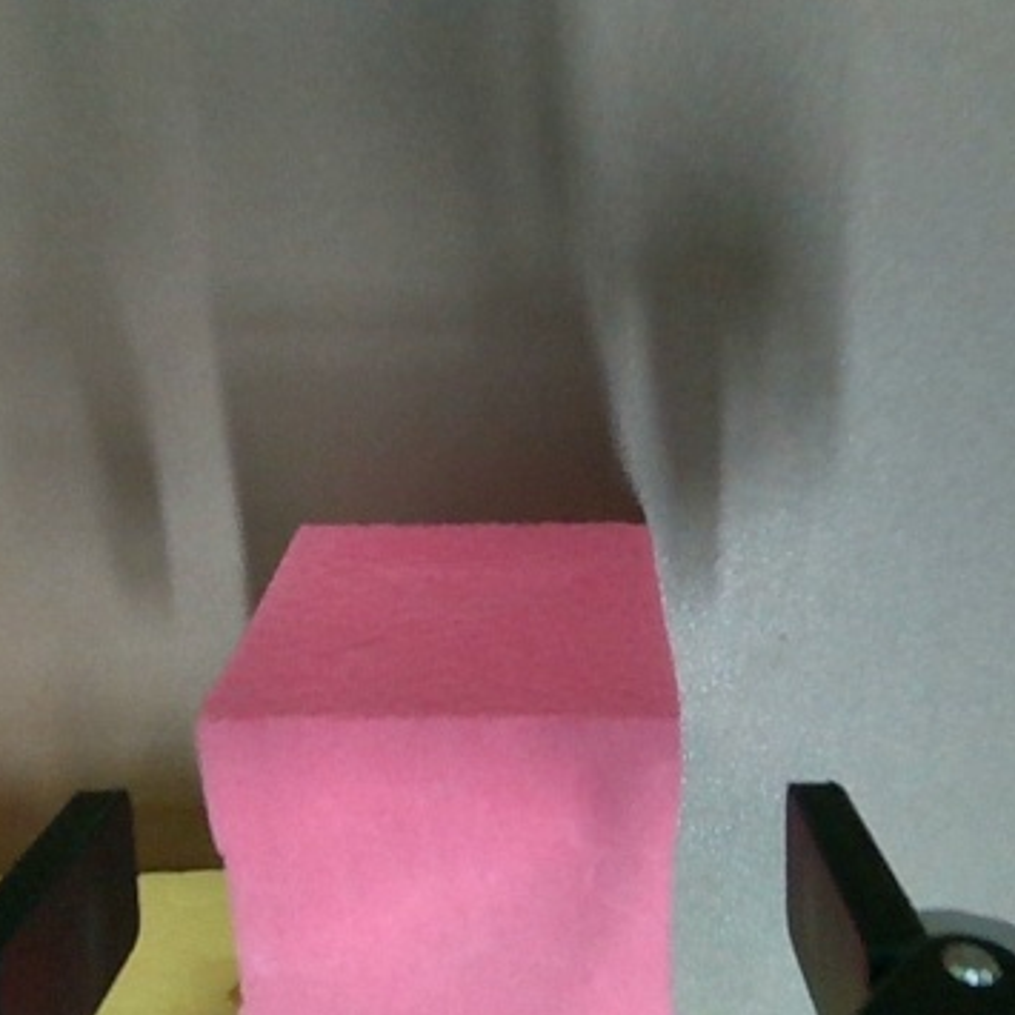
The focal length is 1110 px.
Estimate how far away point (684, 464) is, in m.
0.184
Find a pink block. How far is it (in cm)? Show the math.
Position in the image: (450, 807)
Edges: (207, 801), (679, 801)
Span in pixels = 679 - 207 = 472 px
Real span ≈ 5.6 cm
Distance from the camera = focal length * real span / span in pixels = 1110 * 5.6 / 472 = 13.2 cm
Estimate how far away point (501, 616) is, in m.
0.152
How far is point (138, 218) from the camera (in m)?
0.174
